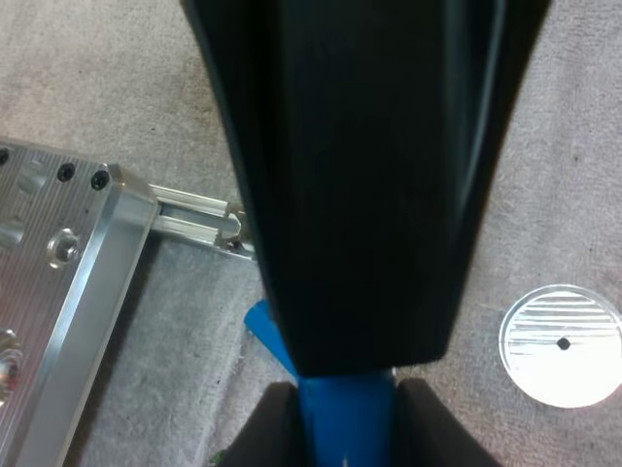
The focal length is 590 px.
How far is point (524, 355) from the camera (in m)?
0.243
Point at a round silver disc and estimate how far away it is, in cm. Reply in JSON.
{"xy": [560, 338], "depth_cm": 24.1}
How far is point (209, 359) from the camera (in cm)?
31.4
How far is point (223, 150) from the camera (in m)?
0.348
